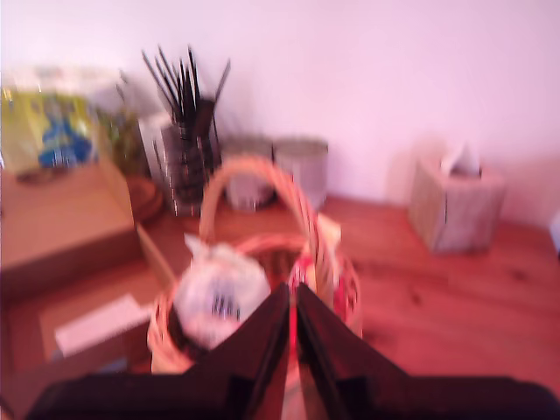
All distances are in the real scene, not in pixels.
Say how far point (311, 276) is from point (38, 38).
90.0 cm
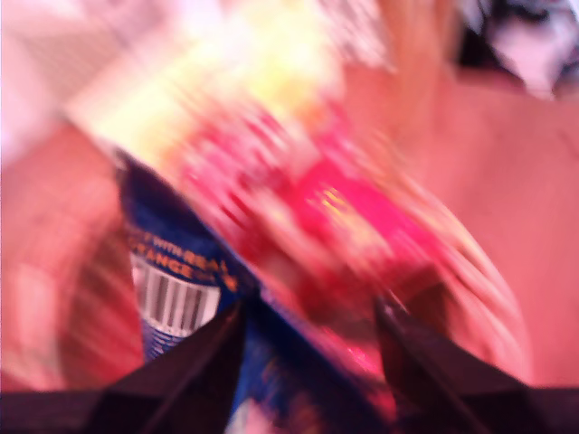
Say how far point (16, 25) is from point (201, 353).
48.8 cm
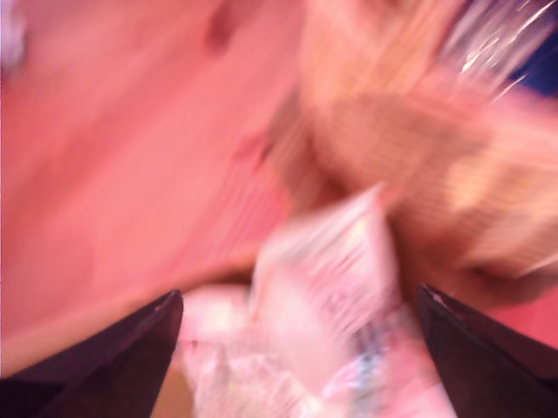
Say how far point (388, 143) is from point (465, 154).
3.5 cm
